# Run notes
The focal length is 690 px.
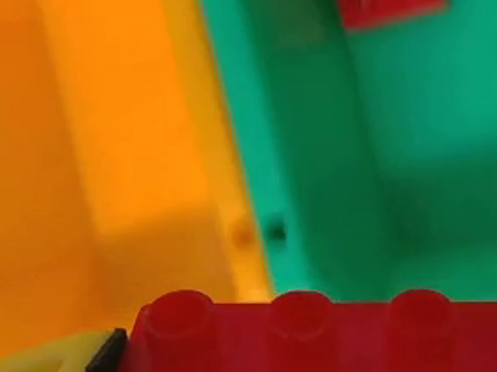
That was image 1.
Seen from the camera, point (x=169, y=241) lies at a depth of 0.273 m.
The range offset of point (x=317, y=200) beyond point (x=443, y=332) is 0.097 m.
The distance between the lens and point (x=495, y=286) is 0.185 m.
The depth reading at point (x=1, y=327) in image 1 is 0.243 m.
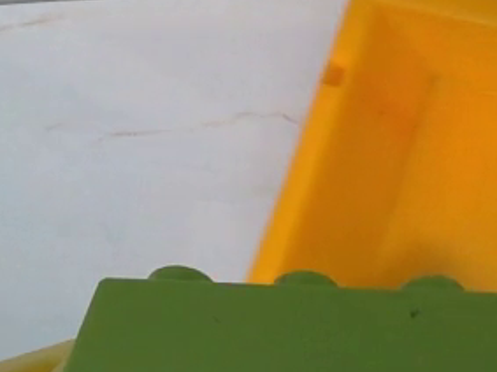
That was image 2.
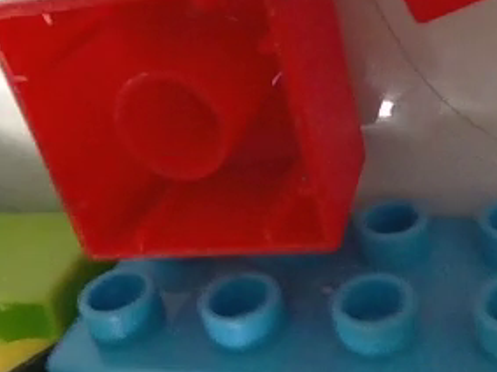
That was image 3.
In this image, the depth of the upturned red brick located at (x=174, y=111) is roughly 0.078 m.
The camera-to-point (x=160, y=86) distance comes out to 0.077 m.
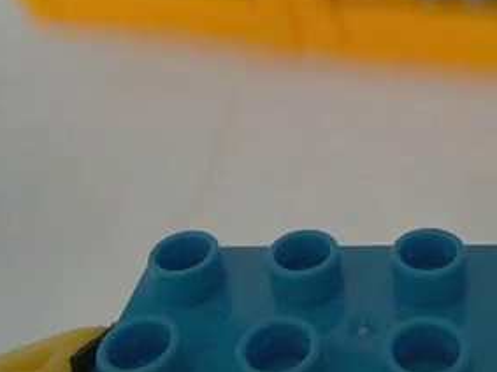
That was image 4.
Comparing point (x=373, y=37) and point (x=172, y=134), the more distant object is point (x=172, y=134).
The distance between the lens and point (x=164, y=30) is 0.268 m.
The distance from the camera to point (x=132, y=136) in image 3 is 0.078 m.
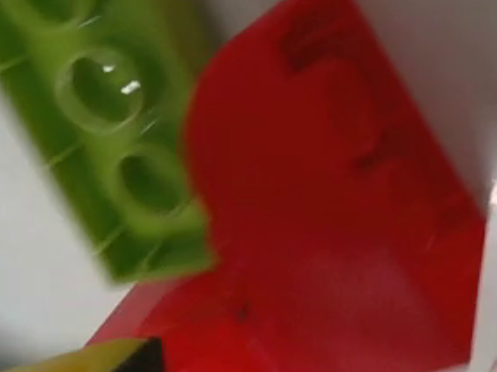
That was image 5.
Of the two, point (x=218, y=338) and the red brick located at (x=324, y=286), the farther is point (x=218, y=338).
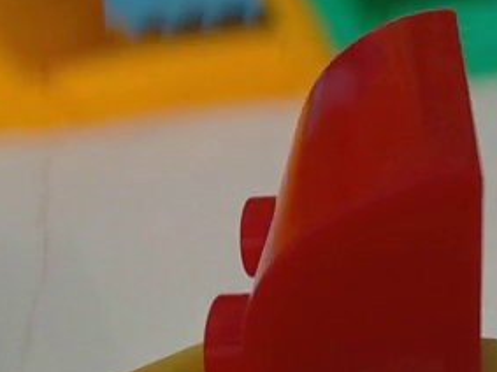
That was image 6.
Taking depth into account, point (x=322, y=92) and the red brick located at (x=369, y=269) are 0.024 m apart.
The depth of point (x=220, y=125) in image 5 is 0.079 m.
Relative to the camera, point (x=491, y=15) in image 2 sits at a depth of 0.184 m.
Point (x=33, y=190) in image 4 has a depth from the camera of 0.334 m.
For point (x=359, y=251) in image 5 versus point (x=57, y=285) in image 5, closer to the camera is point (x=359, y=251) in image 5.
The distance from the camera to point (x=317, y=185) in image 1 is 0.180 m.
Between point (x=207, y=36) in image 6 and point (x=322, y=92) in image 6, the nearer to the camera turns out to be point (x=322, y=92) in image 6.
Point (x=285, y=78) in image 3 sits 0.068 m from the camera.
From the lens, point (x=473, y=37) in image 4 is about 0.208 m away.
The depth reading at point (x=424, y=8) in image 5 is 0.092 m.
